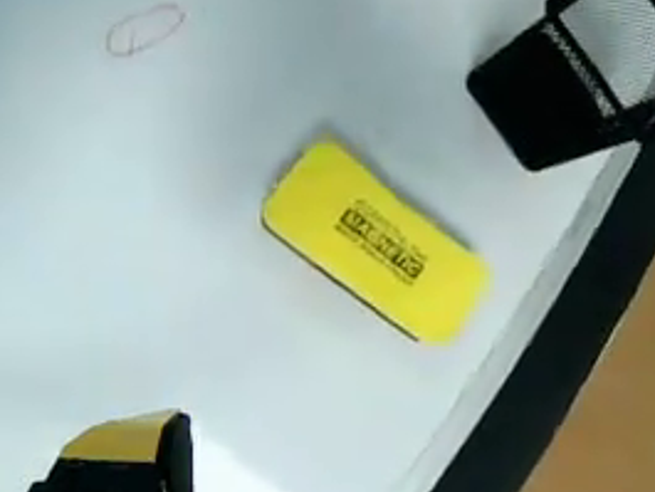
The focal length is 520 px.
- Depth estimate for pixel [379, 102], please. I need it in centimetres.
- 27.5 centimetres
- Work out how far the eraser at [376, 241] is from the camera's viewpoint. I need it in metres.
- 0.244 metres
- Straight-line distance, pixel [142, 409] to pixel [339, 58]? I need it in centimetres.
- 21.1 centimetres
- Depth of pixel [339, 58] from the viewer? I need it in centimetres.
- 27.3 centimetres
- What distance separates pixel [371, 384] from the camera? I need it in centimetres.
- 26.4 centimetres
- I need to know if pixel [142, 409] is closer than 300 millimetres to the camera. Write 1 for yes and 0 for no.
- 1
